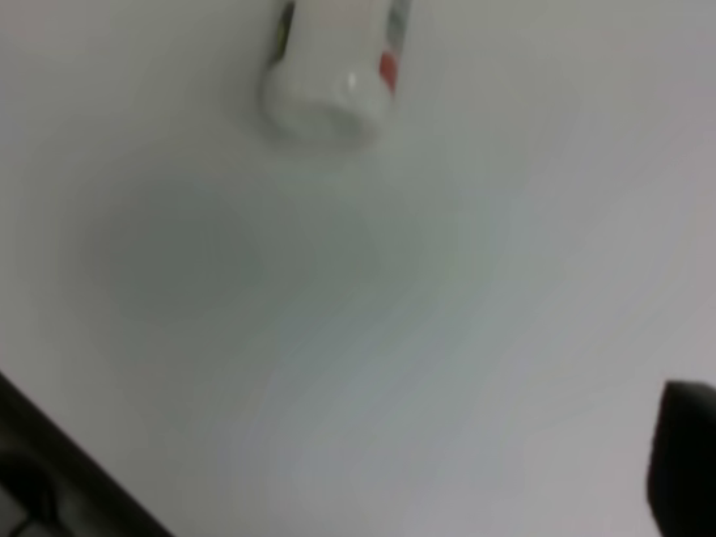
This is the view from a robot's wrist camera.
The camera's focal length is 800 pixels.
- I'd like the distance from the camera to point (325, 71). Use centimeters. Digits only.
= 33.1
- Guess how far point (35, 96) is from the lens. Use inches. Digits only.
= 14.8
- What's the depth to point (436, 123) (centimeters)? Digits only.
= 37.4
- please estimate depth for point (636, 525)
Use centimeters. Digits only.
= 32.9
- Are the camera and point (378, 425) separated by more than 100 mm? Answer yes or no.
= yes
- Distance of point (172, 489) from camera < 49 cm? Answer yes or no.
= yes
